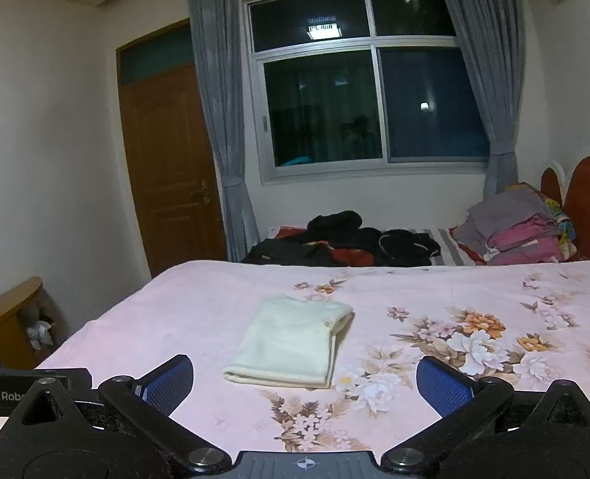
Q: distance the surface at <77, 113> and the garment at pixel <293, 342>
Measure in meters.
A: Approximately 2.74 metres
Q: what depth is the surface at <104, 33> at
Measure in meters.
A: Approximately 2.39 metres
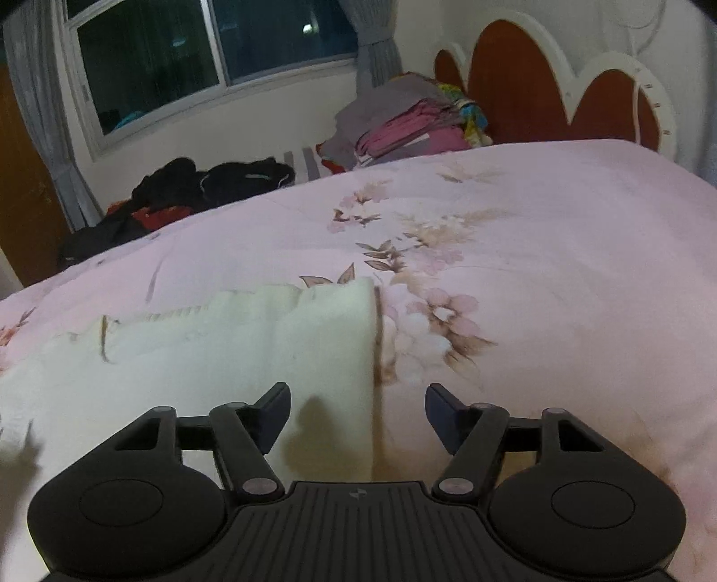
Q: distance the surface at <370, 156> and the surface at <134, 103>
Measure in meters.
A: Approximately 1.50 metres
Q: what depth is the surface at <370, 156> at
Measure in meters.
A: Approximately 1.16 metres
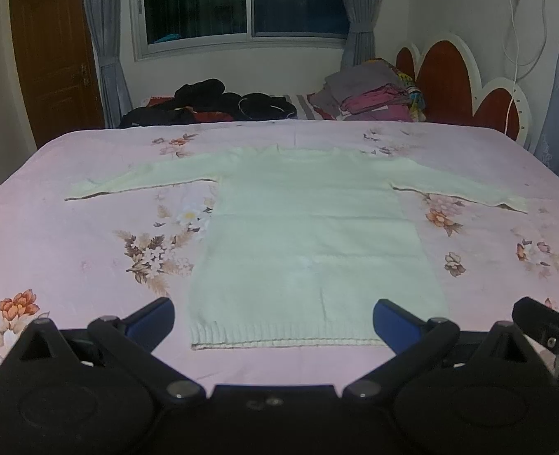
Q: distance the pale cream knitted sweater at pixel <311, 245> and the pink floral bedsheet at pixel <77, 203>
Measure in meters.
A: Approximately 0.53 metres
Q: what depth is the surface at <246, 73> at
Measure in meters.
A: Approximately 2.16 metres
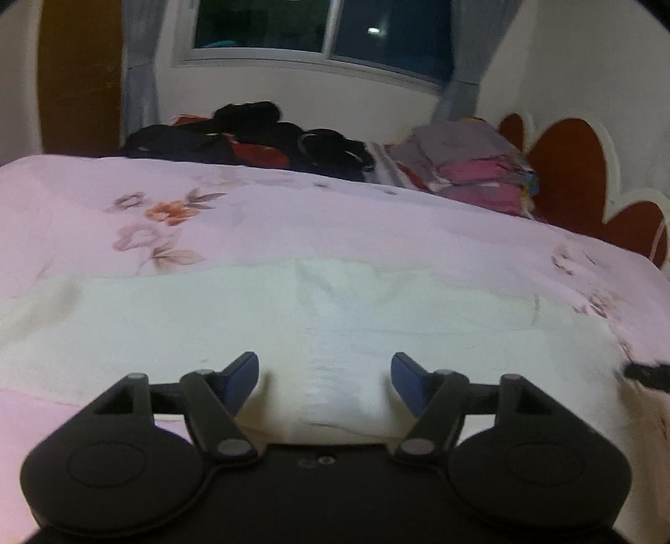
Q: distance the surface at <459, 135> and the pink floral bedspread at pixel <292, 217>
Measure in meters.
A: Approximately 1.41 metres
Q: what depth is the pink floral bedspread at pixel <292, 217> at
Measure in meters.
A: Approximately 0.35 metres
